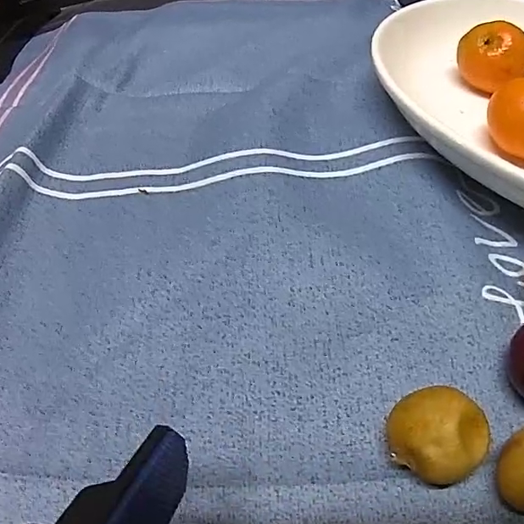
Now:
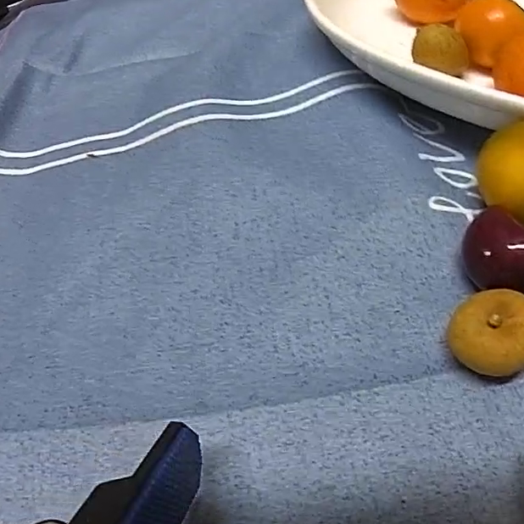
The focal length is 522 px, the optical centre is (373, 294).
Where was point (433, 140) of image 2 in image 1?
[489, 222]
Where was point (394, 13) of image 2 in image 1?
[456, 77]
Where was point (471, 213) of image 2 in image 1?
[521, 307]
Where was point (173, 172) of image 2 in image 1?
[228, 224]
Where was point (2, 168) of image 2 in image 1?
[48, 188]
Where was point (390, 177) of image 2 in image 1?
[445, 259]
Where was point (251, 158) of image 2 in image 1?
[308, 220]
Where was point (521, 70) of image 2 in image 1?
out of view
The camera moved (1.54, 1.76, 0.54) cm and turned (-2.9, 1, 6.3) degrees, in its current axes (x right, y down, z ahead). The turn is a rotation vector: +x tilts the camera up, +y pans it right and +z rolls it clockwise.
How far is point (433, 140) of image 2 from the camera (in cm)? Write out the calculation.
In image 1: (489, 222)
Lens distortion: too large to triangulate
Depth ~ 21.1 cm
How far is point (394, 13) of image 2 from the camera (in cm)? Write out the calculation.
In image 1: (456, 77)
Lens distortion: too large to triangulate
Depth ~ 27.4 cm
